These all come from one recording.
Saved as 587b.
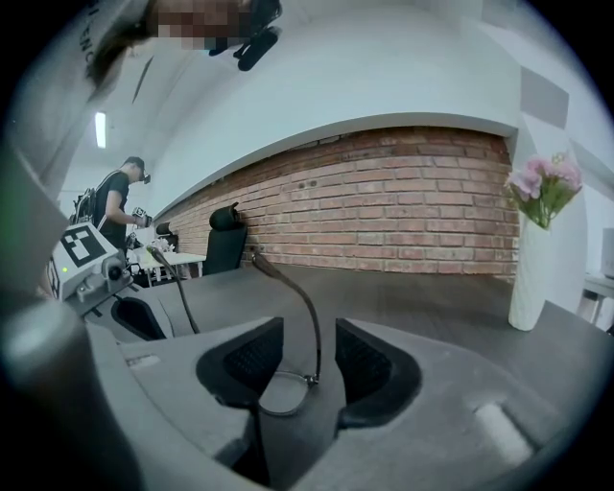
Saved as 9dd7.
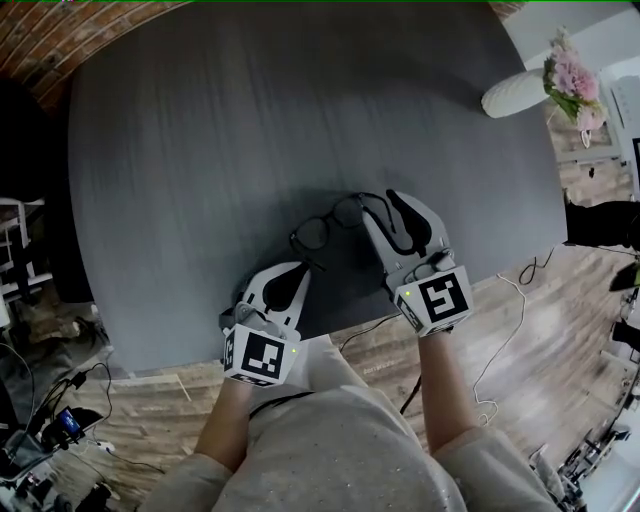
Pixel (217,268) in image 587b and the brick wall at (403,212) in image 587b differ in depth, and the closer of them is the brick wall at (403,212) in image 587b.
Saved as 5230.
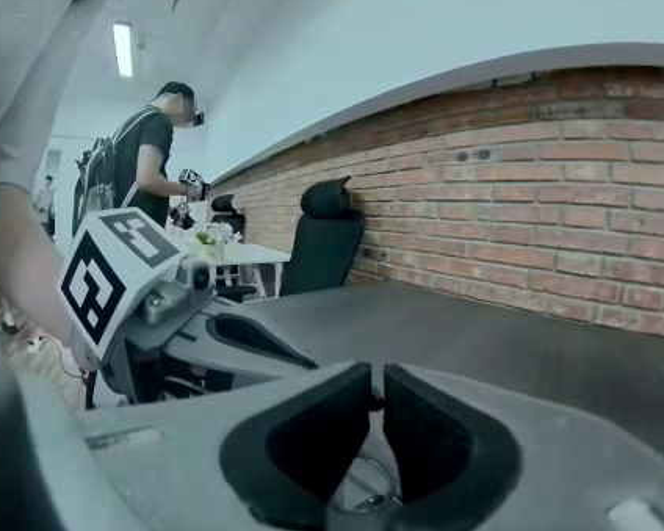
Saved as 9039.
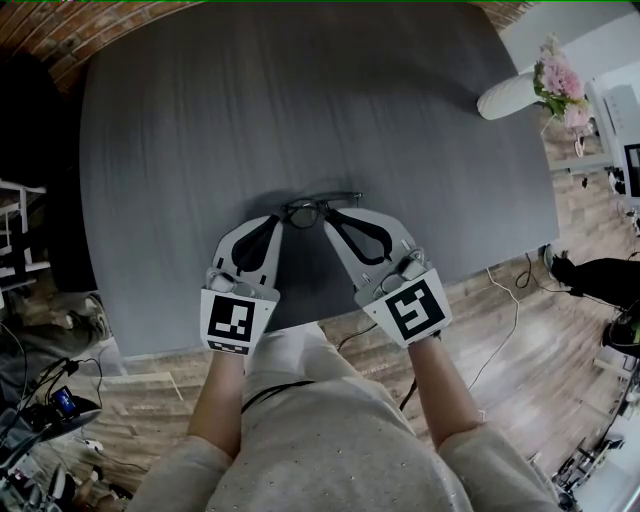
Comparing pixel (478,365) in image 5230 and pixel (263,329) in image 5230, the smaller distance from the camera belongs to pixel (263,329) in image 5230.
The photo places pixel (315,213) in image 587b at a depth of 75.9 cm.
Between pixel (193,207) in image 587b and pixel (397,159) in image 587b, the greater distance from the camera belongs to pixel (193,207) in image 587b.
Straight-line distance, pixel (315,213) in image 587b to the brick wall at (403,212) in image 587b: 43.3 cm.
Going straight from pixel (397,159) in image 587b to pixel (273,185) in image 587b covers 71.1 cm.
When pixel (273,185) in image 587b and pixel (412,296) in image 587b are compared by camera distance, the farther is pixel (273,185) in image 587b.
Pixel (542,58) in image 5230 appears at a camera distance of 31.5 cm.
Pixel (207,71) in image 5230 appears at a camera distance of 249.2 cm.
